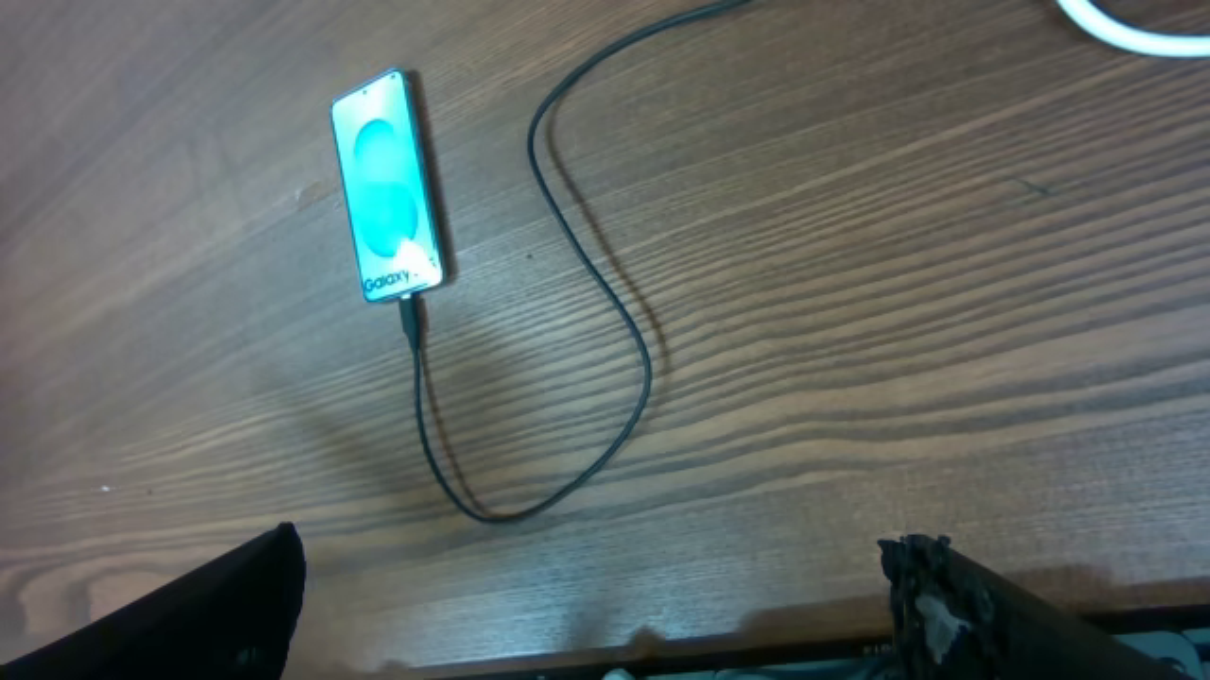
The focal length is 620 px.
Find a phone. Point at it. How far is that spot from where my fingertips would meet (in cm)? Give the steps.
Where the fingertips would meet: at (597, 563), depth ~ 9.5 cm
Phone: at (375, 129), depth ~ 41.2 cm
Forward = object depth - fingertip depth = 41.2 - 9.5 = 31.7 cm
Right of the fingertips ~ -15.0 cm
Down from the fingertips ~ -17.6 cm
Distance = sqrt(forward**2 + right**2 + down**2) = sqrt(31.7**2 + (-15.0)**2 + (-17.6)**2) = 39.2 cm
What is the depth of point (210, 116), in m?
0.490
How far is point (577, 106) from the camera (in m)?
0.360
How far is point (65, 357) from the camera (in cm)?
58.4
